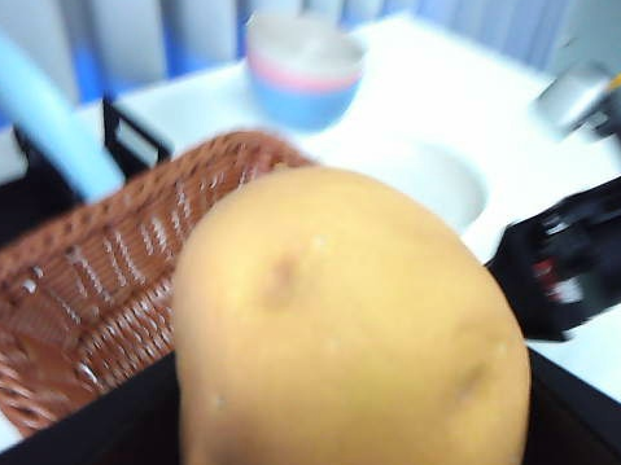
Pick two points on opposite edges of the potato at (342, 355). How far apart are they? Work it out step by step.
Physical size: about 5.5 cm
Edge pixels: (176, 355), (528, 355)
Apparent size = 528 - 176 = 352 px
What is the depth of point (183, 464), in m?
0.100
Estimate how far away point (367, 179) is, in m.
0.099
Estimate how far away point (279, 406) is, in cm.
7.5
